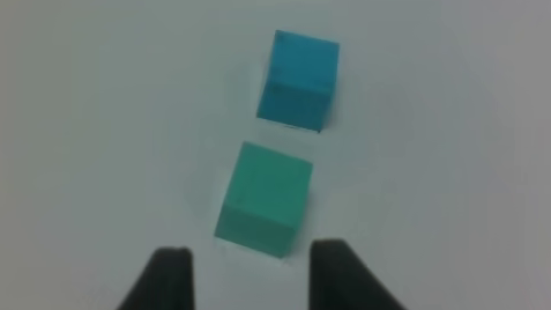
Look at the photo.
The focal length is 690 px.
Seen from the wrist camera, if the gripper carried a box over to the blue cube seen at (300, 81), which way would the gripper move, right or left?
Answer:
right
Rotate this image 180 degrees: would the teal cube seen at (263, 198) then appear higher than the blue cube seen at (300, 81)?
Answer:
yes
